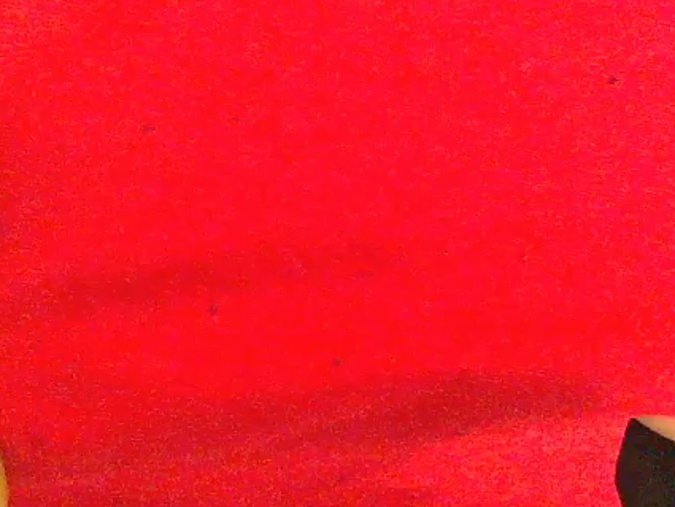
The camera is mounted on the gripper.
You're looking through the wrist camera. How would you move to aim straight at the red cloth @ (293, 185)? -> 0.3 cm to the left, 3.5 cm up
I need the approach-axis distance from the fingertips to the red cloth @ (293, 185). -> 2.0 cm
